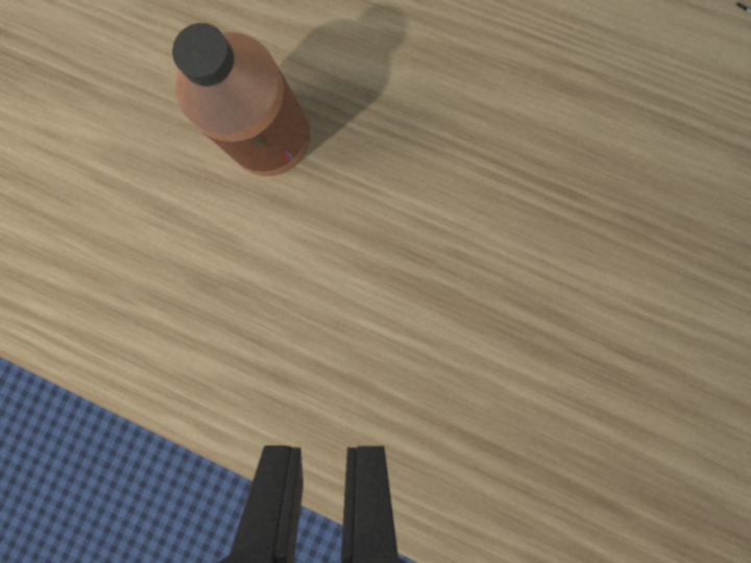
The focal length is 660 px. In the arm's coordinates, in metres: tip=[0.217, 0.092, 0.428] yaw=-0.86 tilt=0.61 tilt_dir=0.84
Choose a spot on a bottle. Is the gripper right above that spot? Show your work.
Bottle: pixel (239, 99)
Where the gripper would land if it went straight down: (405, 373)
Error right in the image ≈ -0.089 m
Error up in the image ≈ 0.160 m
Image right, in the arm's axes = (cos(yaw), sin(yaw)) = (cos(-0.86), sin(-0.86)) = (0.652, -0.758)
Image up, in the arm's axes = (-sin(yaw), cos(yaw)) = (0.758, 0.652)
Move = error right * image right + error up * image up = -0.089 * (0.652, -0.758) + 0.160 * (0.758, 0.652) = (0.063, 0.172) m
Goal = tip + move = (0.217, 0.092) + (0.063, 0.172) = (0.280, 0.264) m
Length of the move = sqrt(0.063^2 + 0.172^2) = 0.183 m
Lined up (within 0.02 m)? 0.183 >= 0.02, so no
